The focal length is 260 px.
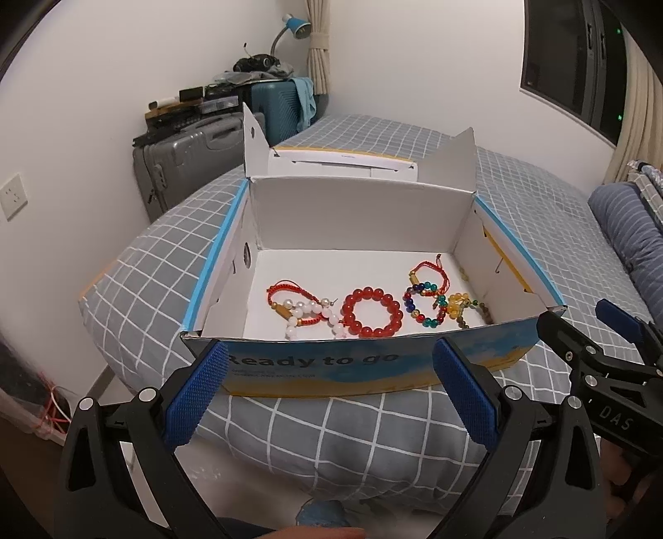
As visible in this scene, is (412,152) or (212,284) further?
(412,152)

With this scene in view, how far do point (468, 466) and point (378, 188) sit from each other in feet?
1.132

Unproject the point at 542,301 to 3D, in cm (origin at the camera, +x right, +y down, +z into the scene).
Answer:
(23.1, 3.1, 20.4)

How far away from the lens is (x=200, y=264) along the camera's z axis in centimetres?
34.0

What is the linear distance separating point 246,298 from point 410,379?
20.7cm

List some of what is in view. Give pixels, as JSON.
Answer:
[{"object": "red bead bracelet", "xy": [371, 311]}, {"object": "blue lamp", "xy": [296, 23]}]

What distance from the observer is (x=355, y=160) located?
0.523 m

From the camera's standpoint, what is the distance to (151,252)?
1.130 feet

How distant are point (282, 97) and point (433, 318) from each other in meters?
0.959

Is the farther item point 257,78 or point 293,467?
point 257,78

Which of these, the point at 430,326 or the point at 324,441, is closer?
the point at 324,441

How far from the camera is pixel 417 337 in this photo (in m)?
0.151

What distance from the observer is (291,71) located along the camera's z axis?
2.779 ft

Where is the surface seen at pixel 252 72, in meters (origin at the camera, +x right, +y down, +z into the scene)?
(-0.308, -0.795, 0.752)

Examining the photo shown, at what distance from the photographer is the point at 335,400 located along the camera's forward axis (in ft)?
0.731

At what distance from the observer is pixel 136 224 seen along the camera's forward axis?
27.29 inches

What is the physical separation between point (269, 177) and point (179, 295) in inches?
7.68

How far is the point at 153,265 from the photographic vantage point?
0.326 m
